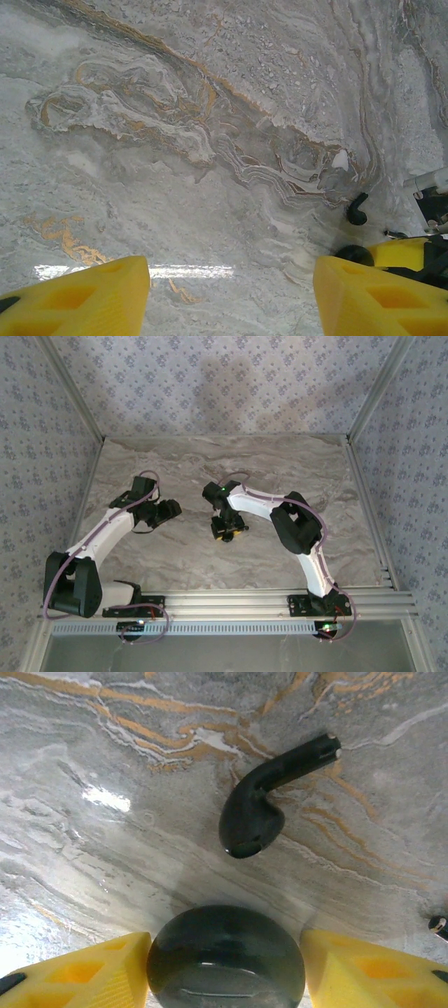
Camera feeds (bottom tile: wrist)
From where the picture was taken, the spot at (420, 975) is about 6.0 cm away.
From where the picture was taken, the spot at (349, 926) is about 8.7 cm away.
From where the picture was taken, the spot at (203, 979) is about 7.3 cm away.
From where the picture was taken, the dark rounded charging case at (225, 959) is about 7.1 cm away.
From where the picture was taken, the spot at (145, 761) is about 6.6 cm away.
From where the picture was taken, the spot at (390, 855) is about 7.2 cm away.
